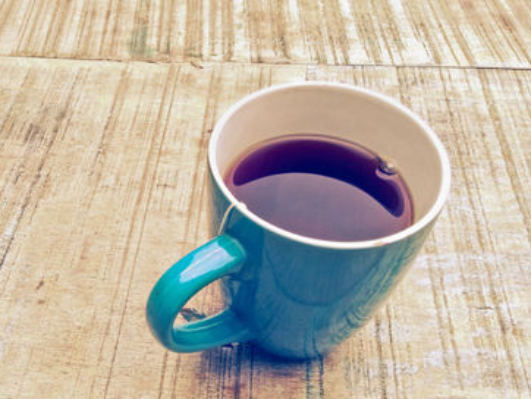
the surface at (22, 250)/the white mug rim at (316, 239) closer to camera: the white mug rim at (316, 239)
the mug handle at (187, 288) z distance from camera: 12.0 inches
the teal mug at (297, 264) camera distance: 12.1 inches
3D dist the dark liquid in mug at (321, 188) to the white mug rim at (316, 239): 2.4 inches
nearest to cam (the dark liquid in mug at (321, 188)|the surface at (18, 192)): the dark liquid in mug at (321, 188)
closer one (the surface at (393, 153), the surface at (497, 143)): the surface at (393, 153)
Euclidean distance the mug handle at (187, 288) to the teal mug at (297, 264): 1.6 inches
